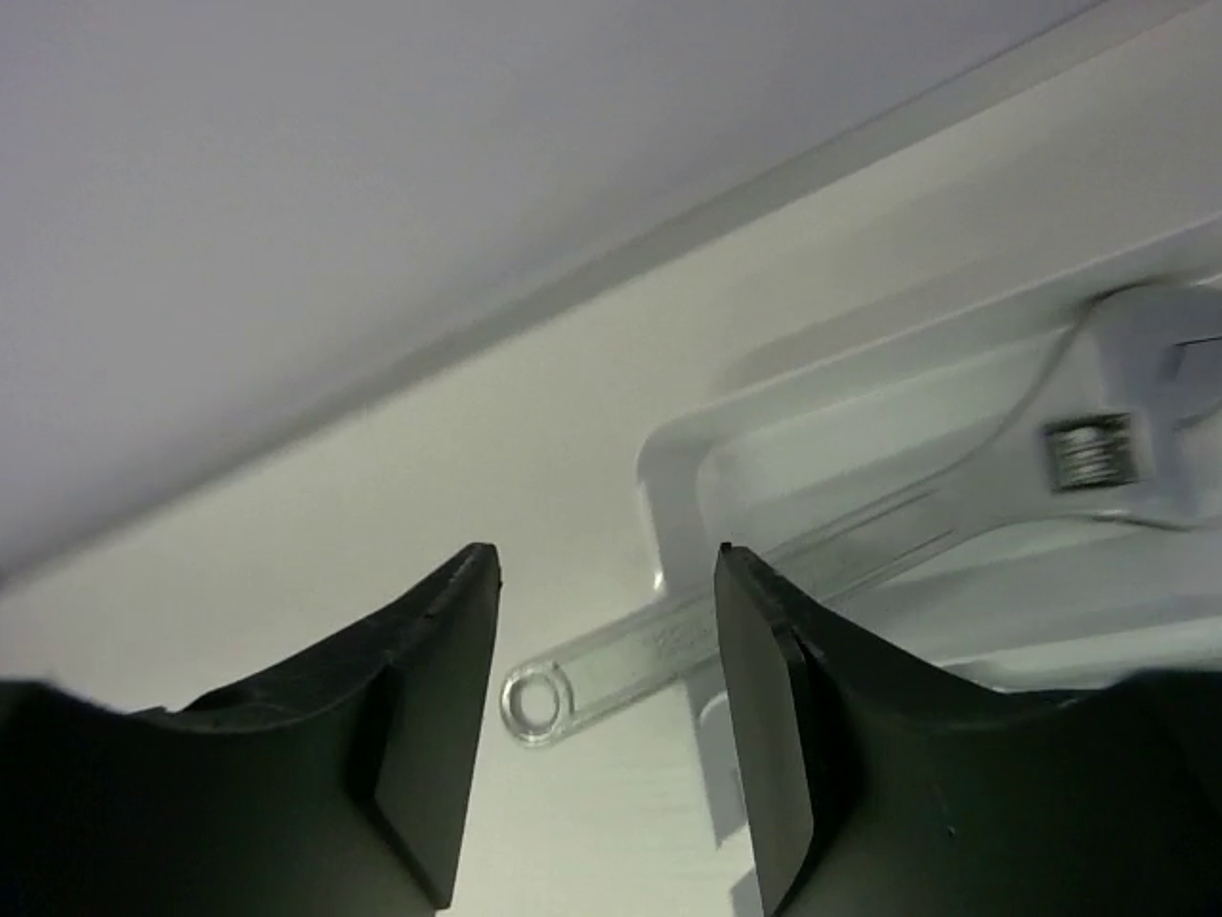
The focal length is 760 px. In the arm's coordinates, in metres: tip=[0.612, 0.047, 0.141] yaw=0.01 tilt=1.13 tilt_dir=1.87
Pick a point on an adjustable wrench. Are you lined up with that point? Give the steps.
Adjustable wrench: pixel (888, 532)
Spot straight below the gripper: (807, 577)
Gap right in the image ≈ 0.028 m
Gap up in the image ≈ 0.015 m
Image right, in the arm's axes = (cos(yaw), sin(yaw)) = (cos(0.01), sin(0.01)) = (1.000, 0.010)
Image up, in the arm's axes = (-sin(yaw), cos(yaw)) = (-0.010, 1.000)
Move = gap right × image right + gap up × image up = 0.028 × (1.000, 0.010) + 0.015 × (-0.010, 1.000) = (0.028, 0.015) m
Goal = tip + move = (0.612, 0.047) + (0.028, 0.015) = (0.640, 0.062) m
Distance to move = √(0.028² + 0.015²) = 0.032 m
Lined up (within 0.02 m)? 0.032 ≥ 0.02, so no
